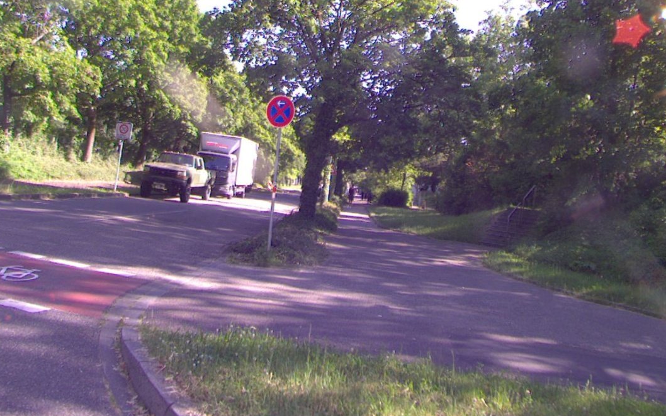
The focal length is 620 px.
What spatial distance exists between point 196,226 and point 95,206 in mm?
4031

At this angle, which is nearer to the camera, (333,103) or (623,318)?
(623,318)

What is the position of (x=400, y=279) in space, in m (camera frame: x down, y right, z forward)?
(1.25, 1.24, 11.48)

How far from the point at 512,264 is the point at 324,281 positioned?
6608mm

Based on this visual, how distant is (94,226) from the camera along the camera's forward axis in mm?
13512

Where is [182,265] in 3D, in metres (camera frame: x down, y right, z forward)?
(0.90, -2.50, 10.32)

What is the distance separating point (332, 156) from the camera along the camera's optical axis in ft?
76.0

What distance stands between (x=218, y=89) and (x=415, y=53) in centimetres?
2077

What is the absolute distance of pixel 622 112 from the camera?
2112cm

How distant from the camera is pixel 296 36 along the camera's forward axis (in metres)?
21.4

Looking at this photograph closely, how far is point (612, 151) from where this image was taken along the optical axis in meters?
18.4

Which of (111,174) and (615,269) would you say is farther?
(111,174)

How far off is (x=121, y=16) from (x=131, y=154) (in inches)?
596

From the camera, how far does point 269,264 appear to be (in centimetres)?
1116

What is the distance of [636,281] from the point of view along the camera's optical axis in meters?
13.6

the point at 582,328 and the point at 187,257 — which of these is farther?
the point at 187,257

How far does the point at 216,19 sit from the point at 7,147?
14.5m

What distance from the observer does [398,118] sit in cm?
2006

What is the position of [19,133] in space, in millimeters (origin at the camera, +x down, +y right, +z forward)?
(-3232, -14198, 27885)

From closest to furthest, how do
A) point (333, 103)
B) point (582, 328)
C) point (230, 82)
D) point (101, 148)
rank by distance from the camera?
point (582, 328)
point (333, 103)
point (101, 148)
point (230, 82)

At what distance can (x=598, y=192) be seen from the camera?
21007 millimetres

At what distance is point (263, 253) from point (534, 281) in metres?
5.70

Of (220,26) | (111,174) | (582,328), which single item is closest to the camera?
(582,328)
